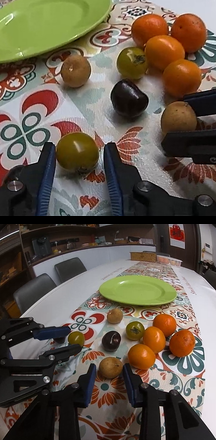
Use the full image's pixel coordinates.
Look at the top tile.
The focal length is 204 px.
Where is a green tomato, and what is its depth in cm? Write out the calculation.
Position in the image: (77, 151)
Edge pixels: (77, 131), (77, 172)
Size in pixels = 172 - 131 = 41 px
Physical size ≈ 2.6 cm
Depth = focal length × physical size / size in pixels = 204 × 2.6 / 41 = 12.9 cm
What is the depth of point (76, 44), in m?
0.234
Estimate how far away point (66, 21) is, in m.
0.271
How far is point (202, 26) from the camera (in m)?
0.165
